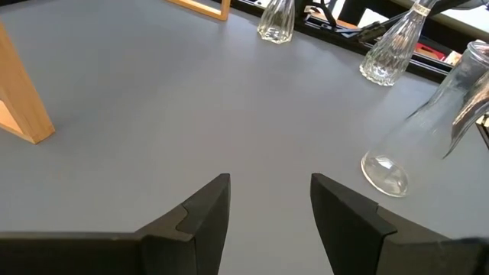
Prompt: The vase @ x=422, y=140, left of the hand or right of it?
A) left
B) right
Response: B) right

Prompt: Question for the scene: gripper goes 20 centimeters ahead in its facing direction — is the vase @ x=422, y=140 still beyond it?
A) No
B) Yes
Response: A) No

